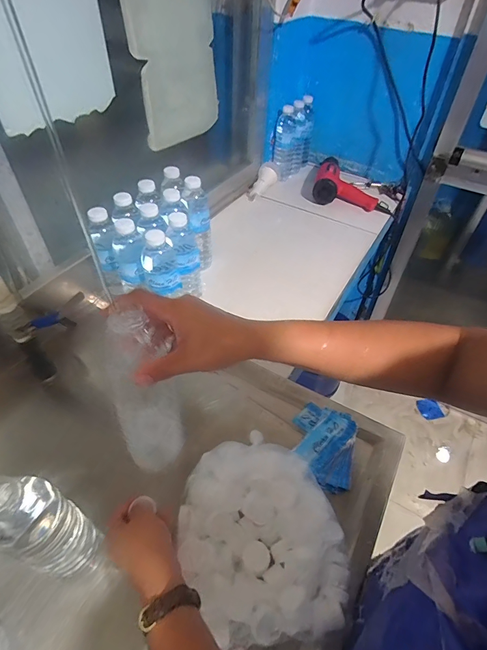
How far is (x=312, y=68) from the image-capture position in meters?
1.003

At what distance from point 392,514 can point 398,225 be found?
3.263 feet

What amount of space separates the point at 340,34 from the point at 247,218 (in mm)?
543

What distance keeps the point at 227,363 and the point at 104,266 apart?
432mm

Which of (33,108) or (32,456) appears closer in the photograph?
(33,108)

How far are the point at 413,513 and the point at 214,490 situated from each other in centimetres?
113.5

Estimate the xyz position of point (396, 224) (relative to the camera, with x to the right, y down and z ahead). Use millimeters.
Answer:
(447, -291, 1043)

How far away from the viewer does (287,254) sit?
41.29 inches

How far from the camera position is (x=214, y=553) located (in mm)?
413

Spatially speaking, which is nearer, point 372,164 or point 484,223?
point 372,164

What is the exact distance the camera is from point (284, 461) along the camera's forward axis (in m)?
0.463

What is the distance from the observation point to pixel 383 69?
0.942 meters

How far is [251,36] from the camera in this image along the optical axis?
87.0cm

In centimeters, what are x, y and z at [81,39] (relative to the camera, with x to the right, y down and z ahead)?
(-24.3, -43.0, 56.3)

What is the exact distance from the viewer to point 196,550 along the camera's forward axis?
413 millimetres

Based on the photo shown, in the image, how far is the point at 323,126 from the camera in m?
1.125

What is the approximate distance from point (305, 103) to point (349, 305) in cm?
74.8

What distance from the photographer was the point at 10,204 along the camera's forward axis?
546 millimetres

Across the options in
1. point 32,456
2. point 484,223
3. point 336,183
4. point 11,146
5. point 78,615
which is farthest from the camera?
point 484,223

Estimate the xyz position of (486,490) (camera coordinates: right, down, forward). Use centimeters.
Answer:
(21.0, 14.3, 30.4)

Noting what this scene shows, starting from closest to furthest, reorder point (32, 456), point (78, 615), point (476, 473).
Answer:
point (78, 615) → point (32, 456) → point (476, 473)

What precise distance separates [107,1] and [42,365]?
80.9 centimetres

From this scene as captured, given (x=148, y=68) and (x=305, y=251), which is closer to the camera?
(x=148, y=68)
